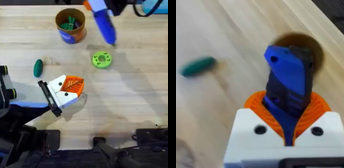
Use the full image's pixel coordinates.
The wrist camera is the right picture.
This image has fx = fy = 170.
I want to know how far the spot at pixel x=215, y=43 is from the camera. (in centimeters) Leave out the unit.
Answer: 52.1
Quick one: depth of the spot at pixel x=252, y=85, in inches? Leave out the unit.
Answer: 18.9
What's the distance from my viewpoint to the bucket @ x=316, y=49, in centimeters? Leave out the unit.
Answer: 41.2
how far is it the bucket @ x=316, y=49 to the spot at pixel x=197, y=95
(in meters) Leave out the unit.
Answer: 0.330
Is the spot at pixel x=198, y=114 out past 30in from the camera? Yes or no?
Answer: No
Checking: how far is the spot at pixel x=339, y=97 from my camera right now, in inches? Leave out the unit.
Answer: 18.3
